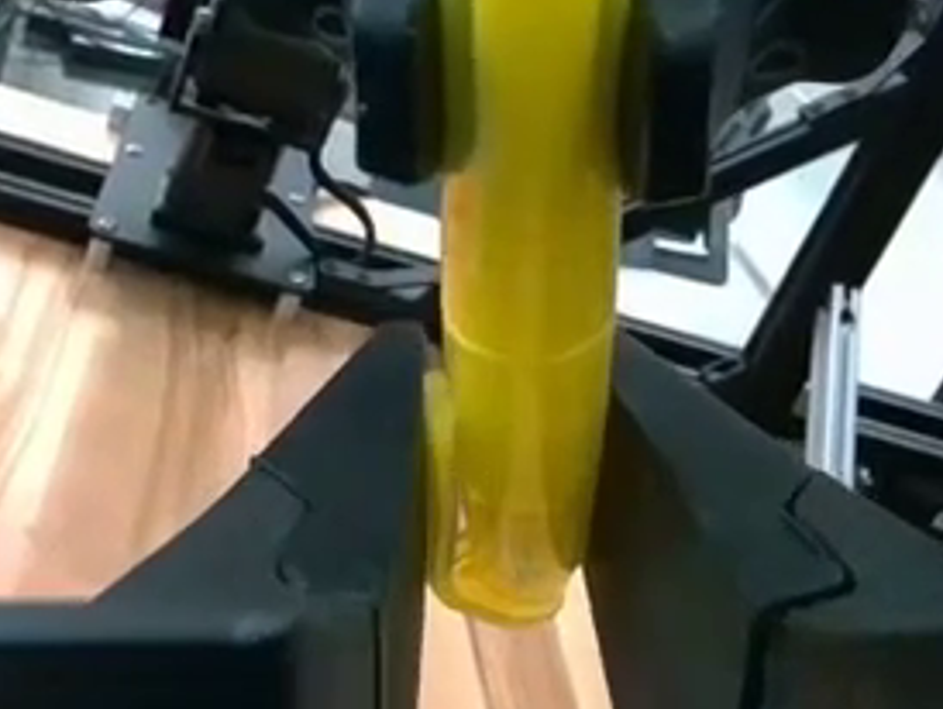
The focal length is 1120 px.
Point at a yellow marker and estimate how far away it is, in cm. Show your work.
Position in the image: (531, 80)
Edges: (444, 93), (617, 95)
Size in pixels = sqrt((617 - 444)**2 + (95 - 93)**2) = 173 px
Physical size ~ 1.1 cm
Distance from the camera = focal length * physical size / size in pixels = 1120 * 1.1 / 173 = 7.1 cm
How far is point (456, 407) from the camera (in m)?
0.084
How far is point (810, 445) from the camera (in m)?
0.651
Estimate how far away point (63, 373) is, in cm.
51.1
